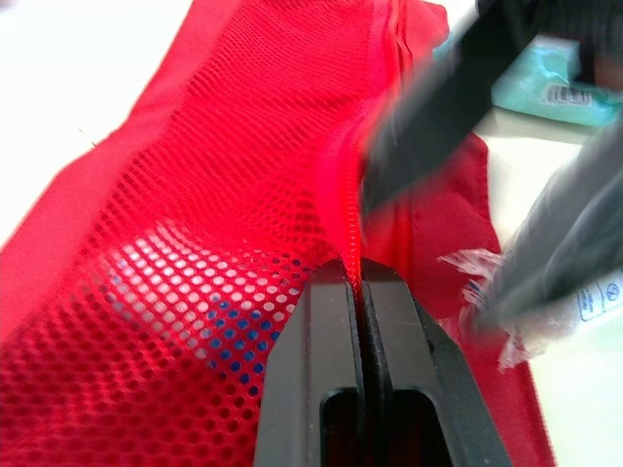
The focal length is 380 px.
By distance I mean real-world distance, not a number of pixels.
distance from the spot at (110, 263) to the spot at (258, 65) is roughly 5.4 inches
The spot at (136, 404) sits 3.5 inches from the camera.
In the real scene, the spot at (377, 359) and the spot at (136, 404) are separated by 2.4 inches, point to point.
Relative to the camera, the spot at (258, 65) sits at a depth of 8.0 inches.
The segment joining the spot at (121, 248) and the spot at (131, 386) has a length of 1.9 inches.
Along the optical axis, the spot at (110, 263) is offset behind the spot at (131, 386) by 1.0 inches.
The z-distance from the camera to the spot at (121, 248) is 4.8 inches.
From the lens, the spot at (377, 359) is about 2.4 inches away.
